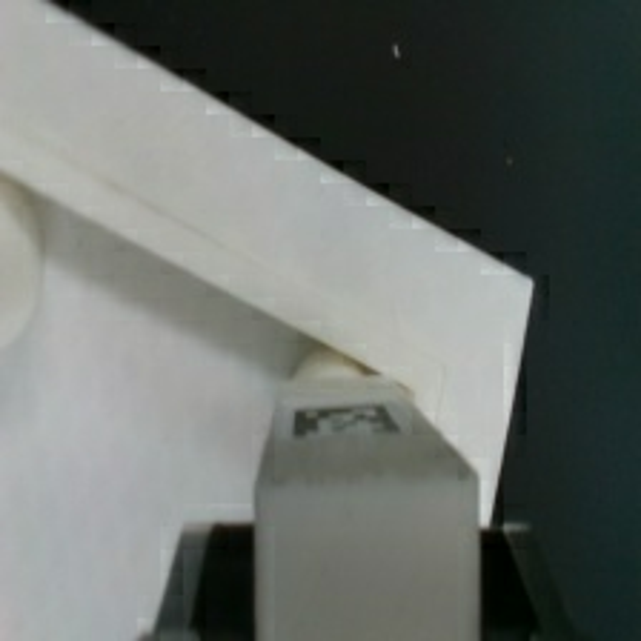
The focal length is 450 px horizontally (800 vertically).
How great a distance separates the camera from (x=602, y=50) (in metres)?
0.150

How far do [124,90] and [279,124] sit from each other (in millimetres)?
48

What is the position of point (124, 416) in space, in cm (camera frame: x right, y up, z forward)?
(-6.6, -1.9, 15.0)

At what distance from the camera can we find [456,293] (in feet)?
0.411

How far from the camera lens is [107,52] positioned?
117 millimetres

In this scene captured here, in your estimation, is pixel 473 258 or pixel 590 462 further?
pixel 590 462

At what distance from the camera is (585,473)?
16.0 cm

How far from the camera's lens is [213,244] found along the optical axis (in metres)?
0.121

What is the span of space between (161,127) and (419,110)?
3.17 inches

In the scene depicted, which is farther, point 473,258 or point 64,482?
point 64,482

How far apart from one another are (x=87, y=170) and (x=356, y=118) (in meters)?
0.080

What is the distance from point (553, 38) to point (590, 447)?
8.0 cm

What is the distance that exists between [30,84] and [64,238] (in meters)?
0.035

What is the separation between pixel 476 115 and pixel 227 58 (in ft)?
0.270

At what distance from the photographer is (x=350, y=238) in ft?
0.403

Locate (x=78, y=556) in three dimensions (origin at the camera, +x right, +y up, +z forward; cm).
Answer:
(-8.3, -4.6, 15.2)

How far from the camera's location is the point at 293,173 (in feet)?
0.396

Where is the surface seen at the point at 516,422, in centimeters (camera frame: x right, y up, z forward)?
(6.7, -2.1, 15.8)

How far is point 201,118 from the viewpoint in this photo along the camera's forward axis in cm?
11.9

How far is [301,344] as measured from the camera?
150mm

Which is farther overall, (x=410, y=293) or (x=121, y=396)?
(x=121, y=396)
